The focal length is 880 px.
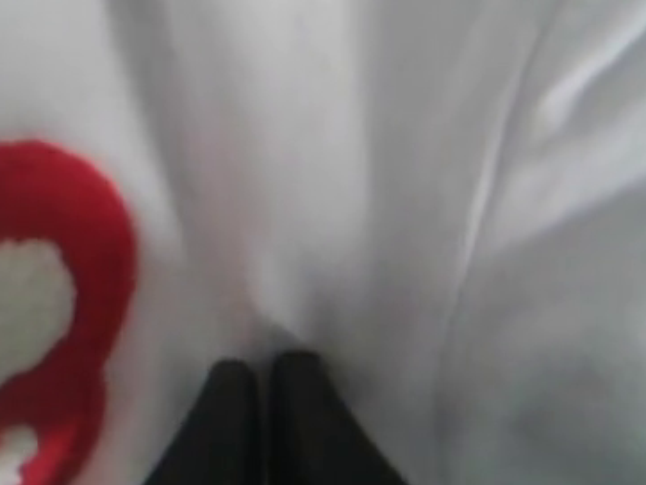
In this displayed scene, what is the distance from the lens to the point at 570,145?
0.373ft

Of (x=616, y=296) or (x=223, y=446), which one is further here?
(x=616, y=296)

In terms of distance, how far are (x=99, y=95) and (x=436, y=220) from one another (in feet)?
0.154

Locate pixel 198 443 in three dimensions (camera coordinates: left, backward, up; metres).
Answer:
(0.013, -0.094, -0.021)

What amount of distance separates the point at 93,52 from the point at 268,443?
5.4 centimetres

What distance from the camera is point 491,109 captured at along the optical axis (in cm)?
11.3

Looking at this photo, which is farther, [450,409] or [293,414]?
[450,409]

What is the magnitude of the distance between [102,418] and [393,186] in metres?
0.050

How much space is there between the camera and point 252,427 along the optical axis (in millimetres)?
100

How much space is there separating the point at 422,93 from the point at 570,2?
0.83 inches

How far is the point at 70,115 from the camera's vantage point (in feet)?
0.370

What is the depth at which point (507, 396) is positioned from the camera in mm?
121

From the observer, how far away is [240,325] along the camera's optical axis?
12.0 cm

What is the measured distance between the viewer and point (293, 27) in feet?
0.362

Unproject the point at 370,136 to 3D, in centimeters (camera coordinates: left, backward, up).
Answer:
(-0.6, -11.4, 1.4)

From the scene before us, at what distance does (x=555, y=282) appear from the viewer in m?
0.117

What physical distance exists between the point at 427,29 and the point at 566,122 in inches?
0.83

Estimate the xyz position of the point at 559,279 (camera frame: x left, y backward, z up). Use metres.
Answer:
(-0.030, -0.117, -0.005)

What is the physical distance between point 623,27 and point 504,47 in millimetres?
15

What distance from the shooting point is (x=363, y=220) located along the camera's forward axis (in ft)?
0.381

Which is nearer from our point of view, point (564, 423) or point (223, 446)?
point (223, 446)
